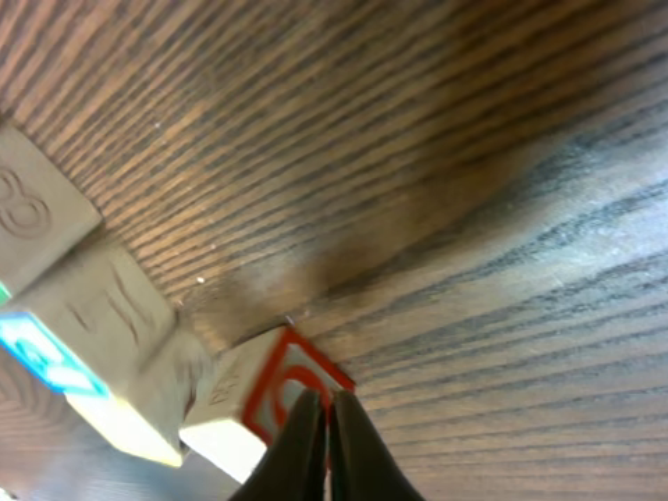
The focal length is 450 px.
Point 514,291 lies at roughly 0.088 m from the camera.
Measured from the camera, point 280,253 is 0.105 m away.
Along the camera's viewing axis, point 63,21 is 0.084 m out.
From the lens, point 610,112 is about 0.063 m away.
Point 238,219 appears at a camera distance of 0.103 m.
